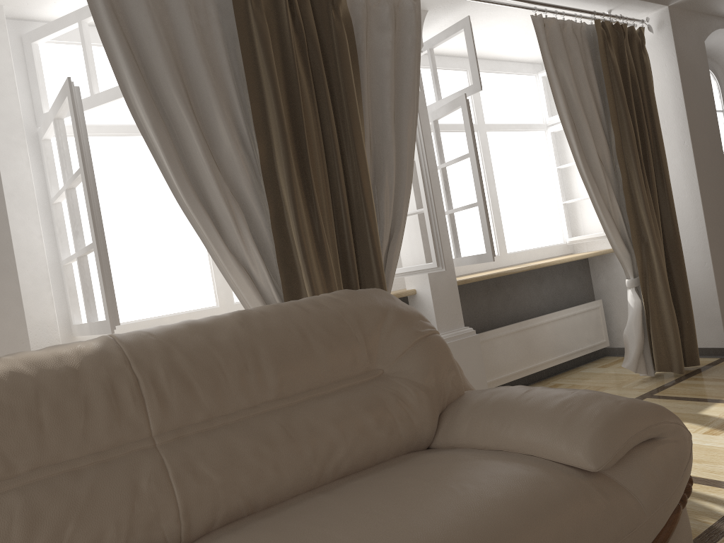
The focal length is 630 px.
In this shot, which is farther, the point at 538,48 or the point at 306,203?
the point at 538,48

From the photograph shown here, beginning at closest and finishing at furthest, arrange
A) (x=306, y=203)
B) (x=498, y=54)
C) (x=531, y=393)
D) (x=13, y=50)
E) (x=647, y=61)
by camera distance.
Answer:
(x=531, y=393) → (x=306, y=203) → (x=13, y=50) → (x=647, y=61) → (x=498, y=54)

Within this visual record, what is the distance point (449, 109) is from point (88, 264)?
207 centimetres

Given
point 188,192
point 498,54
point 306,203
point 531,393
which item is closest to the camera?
point 531,393

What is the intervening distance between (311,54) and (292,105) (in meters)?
0.26

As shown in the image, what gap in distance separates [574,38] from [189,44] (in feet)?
7.89

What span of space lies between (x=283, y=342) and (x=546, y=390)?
2.25ft

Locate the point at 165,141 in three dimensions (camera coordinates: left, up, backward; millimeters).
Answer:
(696, 460, -2224)

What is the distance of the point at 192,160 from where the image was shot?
7.59 feet

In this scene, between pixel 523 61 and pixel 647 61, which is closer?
pixel 647 61

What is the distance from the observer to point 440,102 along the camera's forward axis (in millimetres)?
3680

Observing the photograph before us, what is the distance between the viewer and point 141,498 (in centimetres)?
124

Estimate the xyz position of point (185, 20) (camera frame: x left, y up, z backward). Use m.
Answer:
(0.65, 0.92, -2.31)

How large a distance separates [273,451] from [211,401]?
0.60 ft

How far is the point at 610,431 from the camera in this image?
4.43 ft

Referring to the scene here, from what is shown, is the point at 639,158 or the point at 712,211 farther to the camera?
the point at 712,211

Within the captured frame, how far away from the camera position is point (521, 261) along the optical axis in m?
4.50

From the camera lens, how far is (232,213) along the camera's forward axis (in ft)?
7.67

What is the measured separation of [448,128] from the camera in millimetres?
4215

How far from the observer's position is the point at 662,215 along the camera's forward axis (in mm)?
3976

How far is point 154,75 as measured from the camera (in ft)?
7.42

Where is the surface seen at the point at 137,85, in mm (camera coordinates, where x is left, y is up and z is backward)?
(778, 643, -2173)

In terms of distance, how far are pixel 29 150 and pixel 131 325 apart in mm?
882
